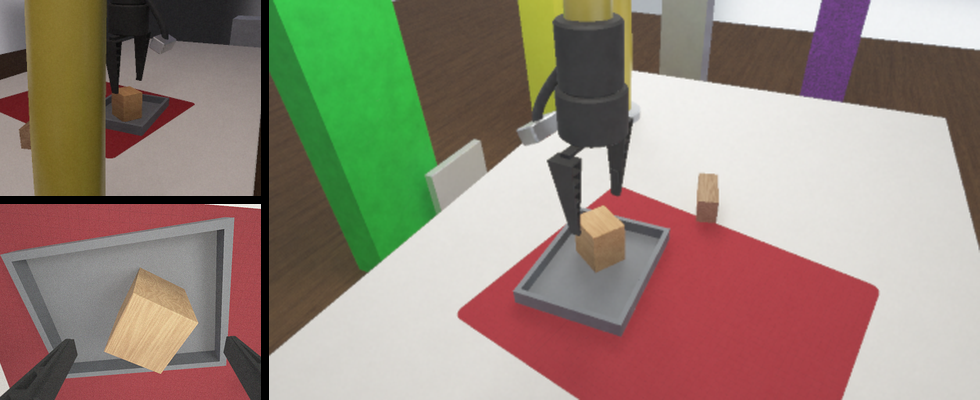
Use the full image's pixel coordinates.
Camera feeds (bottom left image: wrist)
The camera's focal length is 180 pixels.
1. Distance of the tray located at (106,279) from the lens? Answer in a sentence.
It's roughly 17.6 cm from the lens.
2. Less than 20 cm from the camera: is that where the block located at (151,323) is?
yes
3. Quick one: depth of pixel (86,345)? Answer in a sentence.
I'd estimate 21.6 cm.
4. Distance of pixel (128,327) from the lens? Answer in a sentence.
I'd say 12.2 cm.
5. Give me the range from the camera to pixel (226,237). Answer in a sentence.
I'd estimate 13.0 cm.
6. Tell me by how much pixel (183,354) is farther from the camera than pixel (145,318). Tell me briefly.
Just about 8.5 cm.
